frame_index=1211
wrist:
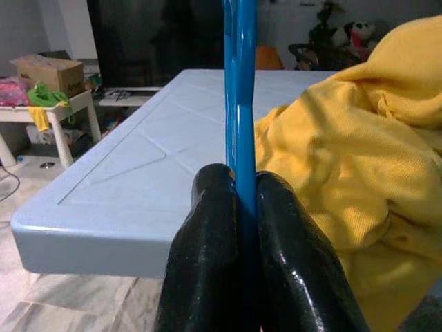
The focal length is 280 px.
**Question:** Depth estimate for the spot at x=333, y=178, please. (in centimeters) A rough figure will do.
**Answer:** Estimated at 17 cm.

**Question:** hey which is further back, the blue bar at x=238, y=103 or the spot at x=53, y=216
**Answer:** I'd go with the spot at x=53, y=216.

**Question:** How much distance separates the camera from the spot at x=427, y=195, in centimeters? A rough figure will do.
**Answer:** It's 15 cm away.

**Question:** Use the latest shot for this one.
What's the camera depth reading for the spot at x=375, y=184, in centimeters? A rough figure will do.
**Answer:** It's 16 cm away.

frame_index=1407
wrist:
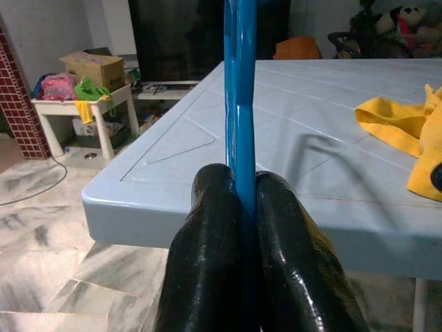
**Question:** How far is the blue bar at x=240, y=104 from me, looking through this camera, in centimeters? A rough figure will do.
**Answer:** Somewhere near 9 cm.

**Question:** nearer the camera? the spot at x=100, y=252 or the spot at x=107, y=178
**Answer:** The spot at x=107, y=178 is closer to the camera.

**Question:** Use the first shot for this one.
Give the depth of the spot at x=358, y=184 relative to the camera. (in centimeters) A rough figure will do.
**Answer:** About 16 cm.

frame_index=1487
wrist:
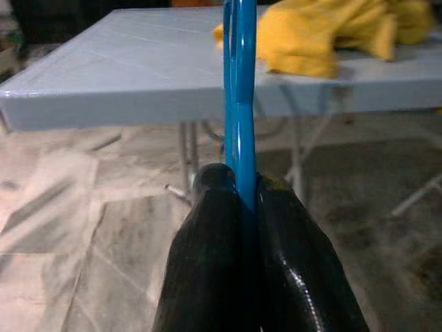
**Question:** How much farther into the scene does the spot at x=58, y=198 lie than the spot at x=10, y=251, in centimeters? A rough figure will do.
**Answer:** The gap is 21 cm.

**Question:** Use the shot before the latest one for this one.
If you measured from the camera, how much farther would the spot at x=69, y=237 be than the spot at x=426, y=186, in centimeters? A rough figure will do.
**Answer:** About 104 cm further away.

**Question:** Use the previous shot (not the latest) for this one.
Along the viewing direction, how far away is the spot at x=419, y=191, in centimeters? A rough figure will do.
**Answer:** About 22 cm.

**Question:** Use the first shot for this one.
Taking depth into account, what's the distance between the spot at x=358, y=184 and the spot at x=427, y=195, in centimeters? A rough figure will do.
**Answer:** Around 4 cm.

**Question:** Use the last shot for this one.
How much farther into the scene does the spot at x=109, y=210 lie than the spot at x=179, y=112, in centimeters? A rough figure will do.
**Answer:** About 86 cm further away.

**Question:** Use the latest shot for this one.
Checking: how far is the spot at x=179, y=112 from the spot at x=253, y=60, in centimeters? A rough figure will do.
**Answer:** It comes to 23 cm.

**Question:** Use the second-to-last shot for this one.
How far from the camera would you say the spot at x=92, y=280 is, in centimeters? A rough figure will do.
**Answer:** Its depth is about 105 cm.

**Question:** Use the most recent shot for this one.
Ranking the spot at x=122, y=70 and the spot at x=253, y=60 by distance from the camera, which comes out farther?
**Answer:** Farther: the spot at x=122, y=70

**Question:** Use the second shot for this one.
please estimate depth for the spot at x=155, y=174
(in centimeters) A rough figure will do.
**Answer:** 25 cm, roughly.

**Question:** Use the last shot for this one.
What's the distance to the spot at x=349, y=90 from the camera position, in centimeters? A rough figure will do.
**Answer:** I'd say 32 cm.

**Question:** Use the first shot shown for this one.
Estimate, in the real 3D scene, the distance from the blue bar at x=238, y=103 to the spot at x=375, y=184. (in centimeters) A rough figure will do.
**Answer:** approx 11 cm

